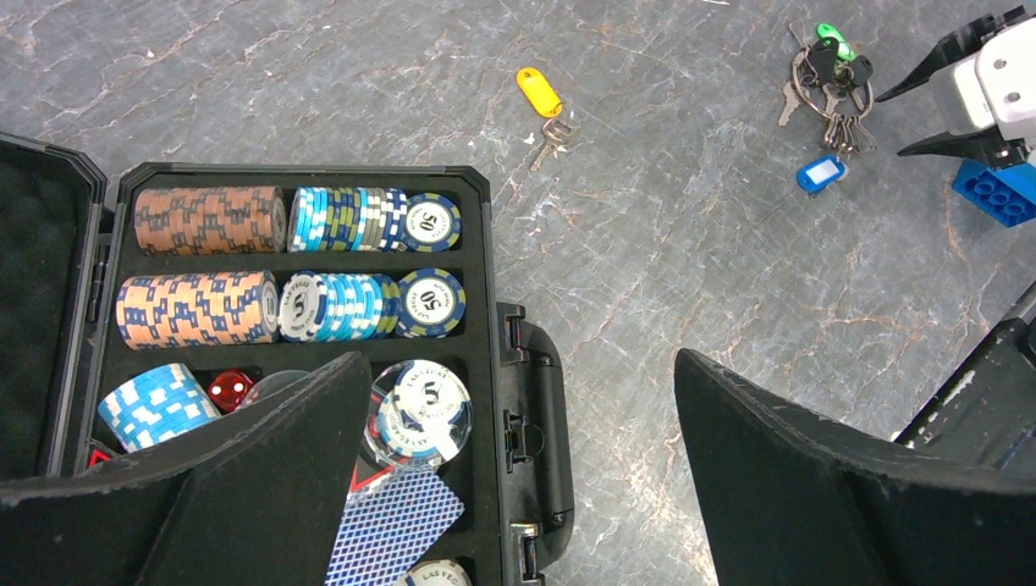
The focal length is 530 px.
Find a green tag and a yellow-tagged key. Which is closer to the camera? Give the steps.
Green tag: at (825, 31), depth ≈ 49.9 cm
Yellow-tagged key: at (538, 90), depth ≈ 41.8 cm
Depths: 41.8 < 49.9
Closer to the camera: yellow-tagged key
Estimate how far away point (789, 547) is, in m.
0.084
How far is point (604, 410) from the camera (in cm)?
35.9
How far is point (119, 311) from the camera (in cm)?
25.9
